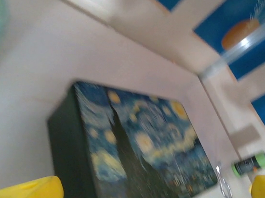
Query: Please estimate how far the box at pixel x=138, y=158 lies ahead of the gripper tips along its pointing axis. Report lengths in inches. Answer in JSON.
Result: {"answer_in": 4.6}
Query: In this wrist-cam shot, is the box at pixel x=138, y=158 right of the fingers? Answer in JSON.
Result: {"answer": false}
